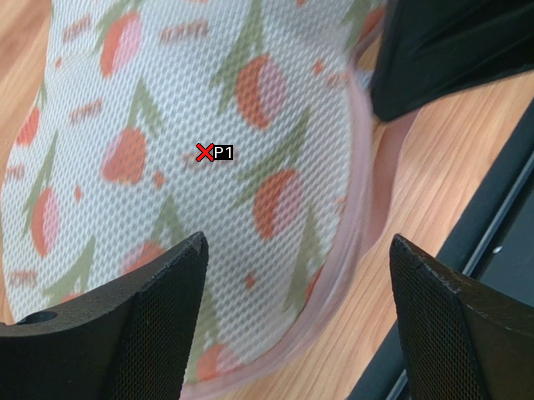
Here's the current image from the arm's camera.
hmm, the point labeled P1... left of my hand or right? Left.
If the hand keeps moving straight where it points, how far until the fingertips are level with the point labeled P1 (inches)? About 1.3 in.
